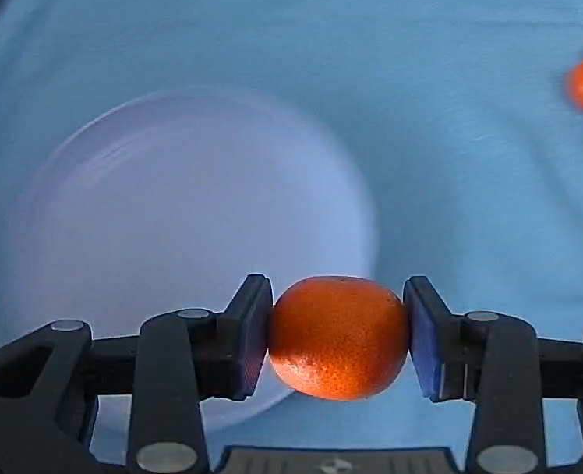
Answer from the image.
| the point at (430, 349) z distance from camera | 10.8 cm |
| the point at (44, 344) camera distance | 9.3 cm |
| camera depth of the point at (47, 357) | 9.2 cm |
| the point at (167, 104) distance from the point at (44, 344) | 26.1 cm |
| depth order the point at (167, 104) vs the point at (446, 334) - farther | The point at (167, 104) |
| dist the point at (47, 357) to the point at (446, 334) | 7.3 cm |
